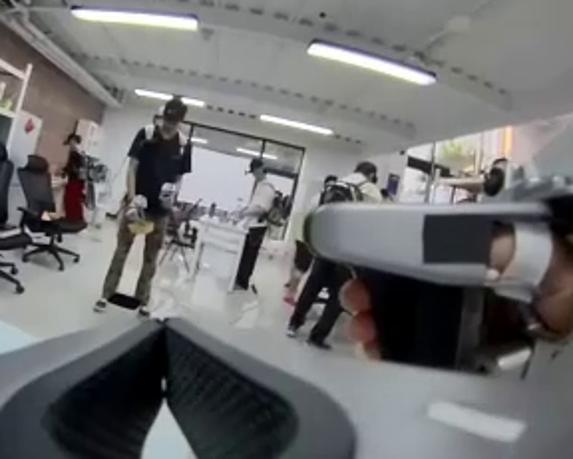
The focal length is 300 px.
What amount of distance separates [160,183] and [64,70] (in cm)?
330.2

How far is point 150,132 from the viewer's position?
197.4 cm

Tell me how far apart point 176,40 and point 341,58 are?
2.03 metres

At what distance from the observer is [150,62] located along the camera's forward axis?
3747mm

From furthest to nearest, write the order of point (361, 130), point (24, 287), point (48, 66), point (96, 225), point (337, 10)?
point (361, 130)
point (96, 225)
point (48, 66)
point (337, 10)
point (24, 287)

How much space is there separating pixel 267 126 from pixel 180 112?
384.1 cm

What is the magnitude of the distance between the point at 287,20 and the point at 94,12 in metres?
1.80

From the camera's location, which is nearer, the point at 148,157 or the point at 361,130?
the point at 148,157

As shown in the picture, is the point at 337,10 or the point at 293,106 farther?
the point at 293,106

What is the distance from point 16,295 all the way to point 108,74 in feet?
12.57

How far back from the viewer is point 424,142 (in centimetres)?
523.0

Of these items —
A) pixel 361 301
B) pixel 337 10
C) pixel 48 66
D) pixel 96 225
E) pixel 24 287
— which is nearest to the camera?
pixel 361 301

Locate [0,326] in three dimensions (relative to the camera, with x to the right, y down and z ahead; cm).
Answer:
(-68.6, 29.6, 52.8)

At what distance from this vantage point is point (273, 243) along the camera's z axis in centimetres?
688.8

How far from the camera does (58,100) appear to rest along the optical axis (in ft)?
11.11

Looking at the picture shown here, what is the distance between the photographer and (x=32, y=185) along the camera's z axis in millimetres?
2241

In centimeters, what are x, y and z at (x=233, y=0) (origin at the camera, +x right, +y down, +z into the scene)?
(-30.7, -202.9, 224.3)

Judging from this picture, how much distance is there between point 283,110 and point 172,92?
72.63 inches

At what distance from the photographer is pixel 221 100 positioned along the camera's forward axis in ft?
14.82

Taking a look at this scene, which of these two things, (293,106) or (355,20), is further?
(293,106)

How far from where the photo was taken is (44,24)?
7.842 ft

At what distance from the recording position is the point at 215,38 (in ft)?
9.79

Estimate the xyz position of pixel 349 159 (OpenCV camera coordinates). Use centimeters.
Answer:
(127.7, -134.0, 622.0)
